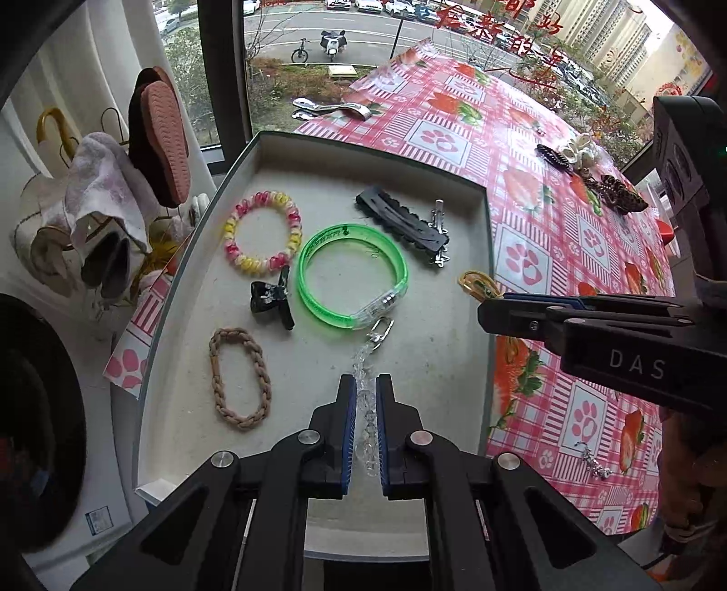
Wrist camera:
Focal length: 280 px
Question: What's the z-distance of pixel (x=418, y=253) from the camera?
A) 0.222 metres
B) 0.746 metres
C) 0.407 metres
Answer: A)

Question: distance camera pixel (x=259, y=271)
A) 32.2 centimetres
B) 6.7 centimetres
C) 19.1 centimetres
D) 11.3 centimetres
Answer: C)

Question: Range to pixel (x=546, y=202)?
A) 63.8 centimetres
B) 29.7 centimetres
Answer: B)

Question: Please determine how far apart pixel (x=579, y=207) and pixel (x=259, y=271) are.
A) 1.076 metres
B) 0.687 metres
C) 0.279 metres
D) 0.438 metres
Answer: D)

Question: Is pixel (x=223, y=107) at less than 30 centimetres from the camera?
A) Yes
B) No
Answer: B)

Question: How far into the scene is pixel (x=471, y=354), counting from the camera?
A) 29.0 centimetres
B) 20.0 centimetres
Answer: B)

